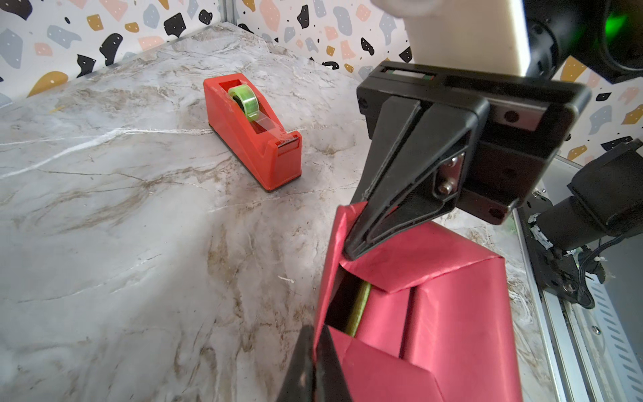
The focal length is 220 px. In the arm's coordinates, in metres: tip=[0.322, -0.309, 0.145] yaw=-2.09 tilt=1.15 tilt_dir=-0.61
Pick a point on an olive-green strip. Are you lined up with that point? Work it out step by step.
Olive-green strip: at (359, 305)
Going straight down, the gripper lands at: (284, 374)
Offset right in the image ≈ 0.022 m
Offset up in the image ≈ 0.015 m
Image right, in the arm's axes = (cos(yaw), sin(yaw)) = (cos(-2.09), sin(-2.09)) = (-0.496, -0.868)
Image up, in the arm's axes = (-sin(yaw), cos(yaw)) = (0.868, -0.496)
Move = offset right × image right + offset up × image up = 0.022 × (-0.496, -0.868) + 0.015 × (0.868, -0.496) = (0.002, -0.027) m
Goal = tip + move = (0.322, -0.309) + (0.002, -0.027) = (0.324, -0.336) m
Distance to move = √(0.002² + (-0.027)²) = 0.027 m
Lined up (within 0.02 m)? 0.027 ≥ 0.02, so no
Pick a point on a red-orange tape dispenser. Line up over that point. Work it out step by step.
Red-orange tape dispenser: at (253, 133)
Going straight down, the gripper lands at: (284, 374)
Offset right in the image ≈ -0.062 m
Offset up in the image ≈ 0.223 m
Image right, in the arm's axes = (cos(yaw), sin(yaw)) = (cos(-2.09), sin(-2.09)) = (-0.496, -0.868)
Image up, in the arm's axes = (-sin(yaw), cos(yaw)) = (0.868, -0.496)
Move = offset right × image right + offset up × image up = -0.062 × (-0.496, -0.868) + 0.223 × (0.868, -0.496) = (0.224, -0.057) m
Goal = tip + move = (0.322, -0.309) + (0.224, -0.057) = (0.546, -0.366) m
Distance to move = √(0.224² + (-0.057)²) = 0.231 m
Lined up to begin with (within 0.02 m)? 0.231 ≥ 0.02, so no
